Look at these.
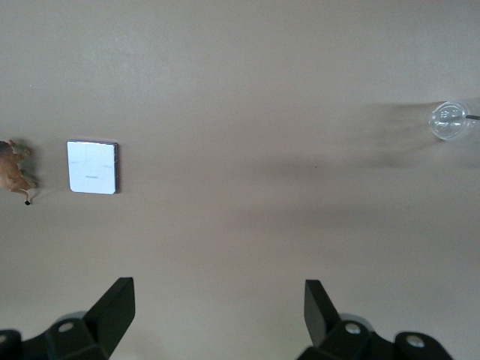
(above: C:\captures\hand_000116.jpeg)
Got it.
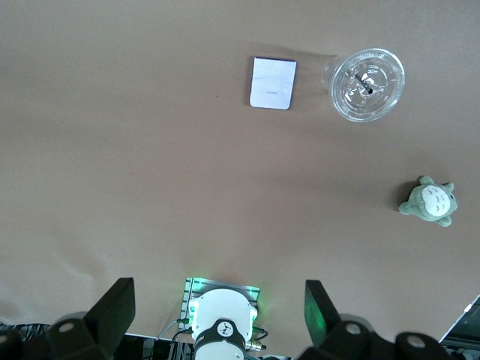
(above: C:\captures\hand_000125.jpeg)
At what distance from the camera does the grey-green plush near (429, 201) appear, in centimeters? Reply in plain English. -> The range from the camera to the grey-green plush near (429, 201) is 57.0 cm.
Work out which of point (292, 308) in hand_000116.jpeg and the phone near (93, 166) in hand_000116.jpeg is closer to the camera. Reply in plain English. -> Of the phone near (93, 166) in hand_000116.jpeg and point (292, 308) in hand_000116.jpeg, the one nearer the lens is the phone near (93, 166) in hand_000116.jpeg.
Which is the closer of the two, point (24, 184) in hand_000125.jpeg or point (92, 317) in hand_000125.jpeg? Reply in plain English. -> The nearer to the camera, of point (24, 184) in hand_000125.jpeg and point (92, 317) in hand_000125.jpeg, is point (92, 317) in hand_000125.jpeg.
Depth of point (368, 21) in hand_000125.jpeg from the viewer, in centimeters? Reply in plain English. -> The range from the camera to point (368, 21) in hand_000125.jpeg is 48.6 cm.
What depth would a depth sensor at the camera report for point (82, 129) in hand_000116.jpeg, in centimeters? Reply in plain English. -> Measured from the camera, point (82, 129) in hand_000116.jpeg is 47.3 cm away.
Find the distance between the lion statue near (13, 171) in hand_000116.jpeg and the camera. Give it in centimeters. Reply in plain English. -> From where the picture was taken, the lion statue near (13, 171) in hand_000116.jpeg is about 45.6 cm away.
